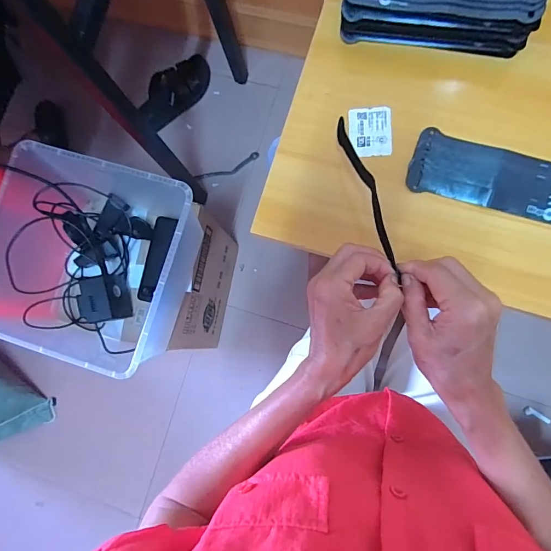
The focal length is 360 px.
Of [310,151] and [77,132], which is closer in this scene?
[310,151]

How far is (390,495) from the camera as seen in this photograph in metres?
0.24

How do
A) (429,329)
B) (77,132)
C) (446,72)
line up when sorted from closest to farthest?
(429,329) → (446,72) → (77,132)

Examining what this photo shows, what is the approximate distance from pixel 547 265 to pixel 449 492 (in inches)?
10.98

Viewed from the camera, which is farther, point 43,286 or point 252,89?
point 252,89

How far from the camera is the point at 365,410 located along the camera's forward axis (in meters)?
0.38

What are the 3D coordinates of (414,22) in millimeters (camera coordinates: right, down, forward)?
(154, -270, 422)

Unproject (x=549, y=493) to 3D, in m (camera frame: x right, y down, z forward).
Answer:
(0.217, 0.172, 0.253)

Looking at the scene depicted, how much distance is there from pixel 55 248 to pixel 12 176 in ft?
0.45

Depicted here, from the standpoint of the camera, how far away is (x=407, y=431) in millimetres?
339

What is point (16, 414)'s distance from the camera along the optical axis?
0.95m

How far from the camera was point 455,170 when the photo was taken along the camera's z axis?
0.42 metres

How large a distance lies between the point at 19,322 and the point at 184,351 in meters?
0.39

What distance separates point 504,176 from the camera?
0.41 m

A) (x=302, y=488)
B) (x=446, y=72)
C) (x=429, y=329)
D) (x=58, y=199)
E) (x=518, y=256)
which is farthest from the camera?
(x=58, y=199)

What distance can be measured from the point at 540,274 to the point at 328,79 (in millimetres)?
334

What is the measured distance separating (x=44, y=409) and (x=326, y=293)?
104.9cm

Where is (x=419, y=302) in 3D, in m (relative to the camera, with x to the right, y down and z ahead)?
(0.114, 0.023, 0.276)

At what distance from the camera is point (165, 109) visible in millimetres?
1056

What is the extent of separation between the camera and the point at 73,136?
115.4 cm

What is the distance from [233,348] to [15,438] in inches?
25.93

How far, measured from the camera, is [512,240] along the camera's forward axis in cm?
39.1

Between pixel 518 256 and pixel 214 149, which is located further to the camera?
pixel 214 149
